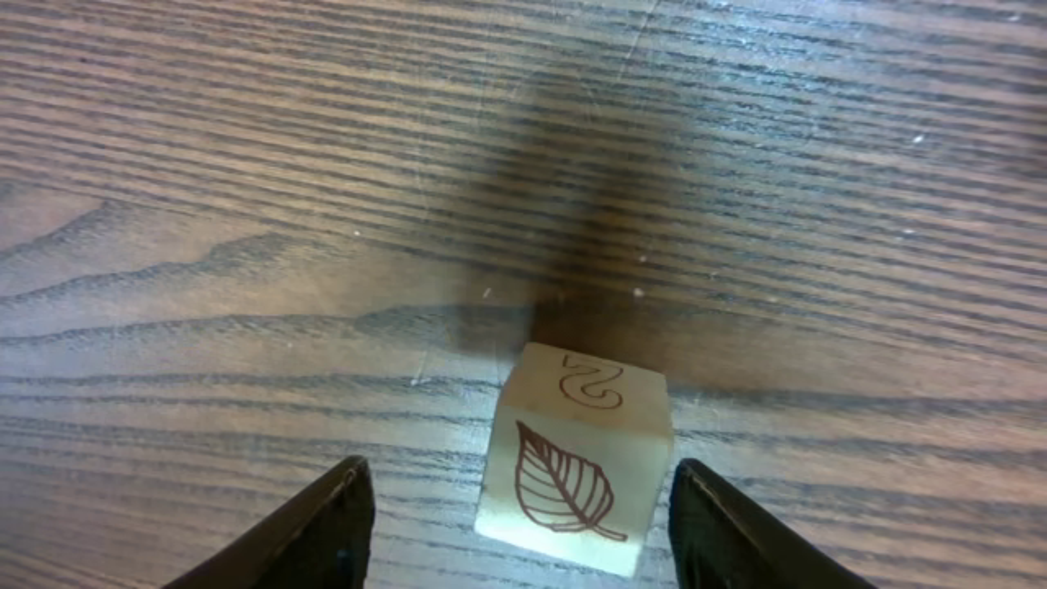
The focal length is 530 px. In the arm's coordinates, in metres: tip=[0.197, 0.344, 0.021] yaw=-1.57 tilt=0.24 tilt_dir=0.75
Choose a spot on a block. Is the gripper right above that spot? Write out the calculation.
Block: pixel (579, 449)
Going straight down, the gripper lands at: (517, 487)
Error right in the image ≈ 0.011 m
Error up in the image ≈ 0.010 m
Image right, in the arm's axes = (cos(yaw), sin(yaw)) = (cos(-1.57), sin(-1.57)) = (0.001, -1.000)
Image up, in the arm's axes = (-sin(yaw), cos(yaw)) = (1.000, 0.001)
Move = error right × image right + error up × image up = 0.011 × (0.001, -1.000) + 0.010 × (1.000, 0.001) = (0.010, -0.011) m
New position = tip + move = (0.197, 0.344) + (0.010, -0.011) = (0.207, 0.333) m
Length of the move = √(0.010² + (-0.011)²) = 0.015 m
Lined up (within 0.02 m)? 0.015 < 0.02, so yes
